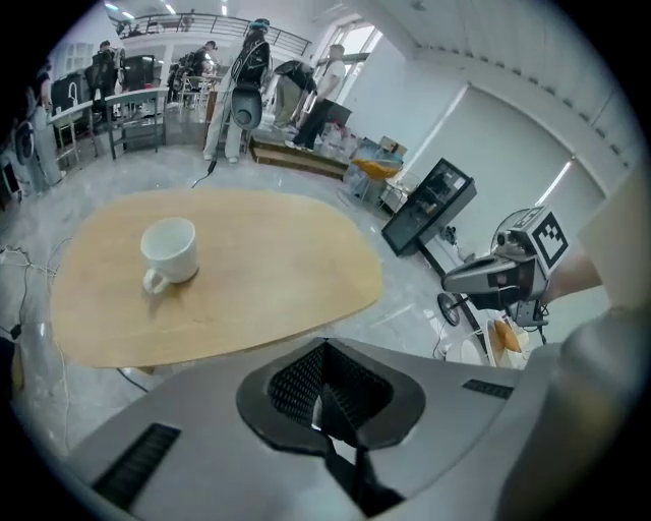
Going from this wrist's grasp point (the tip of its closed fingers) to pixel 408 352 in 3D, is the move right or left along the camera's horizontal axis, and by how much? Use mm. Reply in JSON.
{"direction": "right", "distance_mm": 585}

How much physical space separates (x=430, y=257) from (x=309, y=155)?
2.50m

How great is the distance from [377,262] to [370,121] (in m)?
3.39

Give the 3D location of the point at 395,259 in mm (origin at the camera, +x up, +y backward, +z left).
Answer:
(-5, -1614, -755)

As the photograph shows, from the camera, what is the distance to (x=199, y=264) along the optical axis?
291 mm

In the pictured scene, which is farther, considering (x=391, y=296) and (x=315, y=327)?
(x=391, y=296)

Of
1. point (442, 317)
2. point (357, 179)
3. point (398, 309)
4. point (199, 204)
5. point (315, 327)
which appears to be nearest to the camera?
point (315, 327)

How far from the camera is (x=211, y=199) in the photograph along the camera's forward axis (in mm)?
416

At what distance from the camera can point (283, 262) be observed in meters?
0.40

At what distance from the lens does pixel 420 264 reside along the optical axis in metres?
1.85

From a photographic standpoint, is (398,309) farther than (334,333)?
Yes

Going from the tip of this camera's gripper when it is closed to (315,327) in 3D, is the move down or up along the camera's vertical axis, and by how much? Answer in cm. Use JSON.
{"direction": "down", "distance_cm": 9.8}

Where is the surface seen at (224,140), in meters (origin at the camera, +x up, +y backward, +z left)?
(1.622, -1.555, 1.395)

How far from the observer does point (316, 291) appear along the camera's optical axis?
384 mm

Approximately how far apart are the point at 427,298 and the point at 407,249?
0.58 meters

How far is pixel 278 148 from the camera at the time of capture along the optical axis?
194.9cm

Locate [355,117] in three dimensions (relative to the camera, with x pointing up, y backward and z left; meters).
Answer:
(3.134, -2.644, -0.636)

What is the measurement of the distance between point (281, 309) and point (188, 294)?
7.76 inches

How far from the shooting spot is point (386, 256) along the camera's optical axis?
1.57 meters

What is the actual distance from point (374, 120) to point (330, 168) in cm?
146.1

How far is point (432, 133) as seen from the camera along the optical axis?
5.604 feet

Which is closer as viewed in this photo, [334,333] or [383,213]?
[334,333]

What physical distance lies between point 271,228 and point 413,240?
1.54 meters

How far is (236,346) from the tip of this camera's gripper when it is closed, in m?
0.24

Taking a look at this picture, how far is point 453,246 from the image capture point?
1777mm

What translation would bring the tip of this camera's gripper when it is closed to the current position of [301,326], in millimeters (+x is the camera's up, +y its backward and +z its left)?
(-90, -204, 62)

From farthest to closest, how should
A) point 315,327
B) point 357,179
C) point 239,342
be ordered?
point 357,179 > point 315,327 > point 239,342
